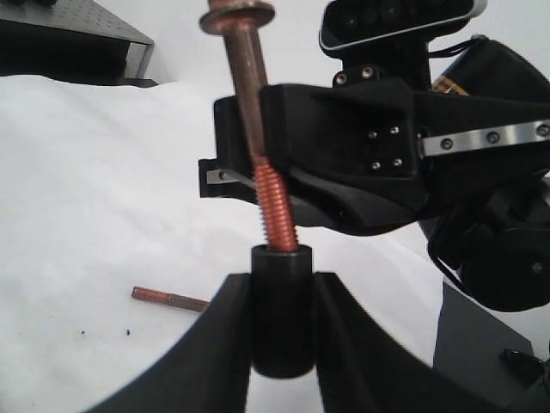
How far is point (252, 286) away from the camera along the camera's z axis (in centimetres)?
11.1

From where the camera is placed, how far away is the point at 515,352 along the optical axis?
21.77 inches

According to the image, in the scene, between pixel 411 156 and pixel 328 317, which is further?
pixel 411 156

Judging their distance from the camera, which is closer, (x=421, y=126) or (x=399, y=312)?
(x=421, y=126)

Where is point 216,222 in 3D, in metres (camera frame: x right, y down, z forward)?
(-0.068, 0.039, 0.485)

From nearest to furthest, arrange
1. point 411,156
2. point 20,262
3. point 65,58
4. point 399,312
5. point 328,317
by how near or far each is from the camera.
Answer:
point 328,317
point 411,156
point 20,262
point 399,312
point 65,58

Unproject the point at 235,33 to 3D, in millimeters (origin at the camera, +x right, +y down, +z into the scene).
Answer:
(-10, -36, 100)

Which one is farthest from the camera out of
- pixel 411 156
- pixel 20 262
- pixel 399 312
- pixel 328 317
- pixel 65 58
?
pixel 65 58

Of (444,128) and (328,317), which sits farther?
(444,128)

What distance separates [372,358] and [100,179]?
1.393 feet

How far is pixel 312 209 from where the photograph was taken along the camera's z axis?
0.15 m

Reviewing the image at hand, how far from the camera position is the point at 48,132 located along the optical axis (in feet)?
1.56

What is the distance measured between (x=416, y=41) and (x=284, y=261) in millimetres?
114

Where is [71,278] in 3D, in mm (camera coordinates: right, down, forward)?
(-154, 68, 323)

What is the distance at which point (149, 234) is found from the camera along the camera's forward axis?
409 millimetres

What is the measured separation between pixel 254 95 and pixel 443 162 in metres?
0.07

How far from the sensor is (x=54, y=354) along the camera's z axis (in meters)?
0.27

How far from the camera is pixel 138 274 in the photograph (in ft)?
1.18

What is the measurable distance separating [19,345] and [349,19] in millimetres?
264

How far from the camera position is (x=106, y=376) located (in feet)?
0.89

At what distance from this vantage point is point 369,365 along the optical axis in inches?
2.84

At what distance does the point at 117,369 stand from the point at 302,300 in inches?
8.73

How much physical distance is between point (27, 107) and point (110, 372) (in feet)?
1.16
